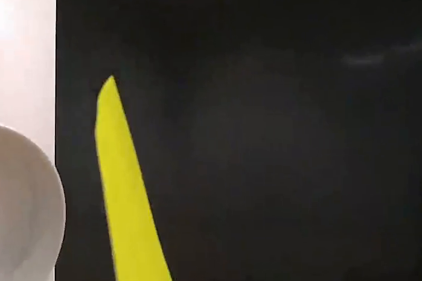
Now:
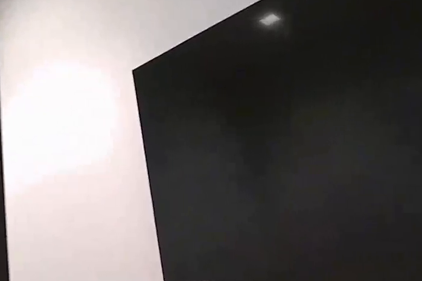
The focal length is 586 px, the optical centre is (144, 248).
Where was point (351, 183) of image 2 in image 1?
[243, 132]
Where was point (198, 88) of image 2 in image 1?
[122, 18]
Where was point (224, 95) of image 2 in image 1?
[143, 27]
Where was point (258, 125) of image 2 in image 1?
[169, 62]
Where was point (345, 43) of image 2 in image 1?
out of view
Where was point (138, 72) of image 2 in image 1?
out of view
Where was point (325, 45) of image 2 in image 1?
out of view
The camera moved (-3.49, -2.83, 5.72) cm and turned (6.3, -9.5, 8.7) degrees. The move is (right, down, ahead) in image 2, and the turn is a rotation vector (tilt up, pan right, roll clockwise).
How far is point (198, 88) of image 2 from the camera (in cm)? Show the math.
Match in image 1: (122, 18)
Lens distortion: small
Corrected for the turn = (122, 18) rotated by (-6.3, 9.5, -8.7) degrees = (190, 87)
Shift in x = 190 − 198 = -8 px, too small to triangulate
Depth ≈ 166.5 cm
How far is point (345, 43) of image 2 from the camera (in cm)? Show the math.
Match in image 1: out of view, so can't triangulate
Depth ≈ 136.7 cm
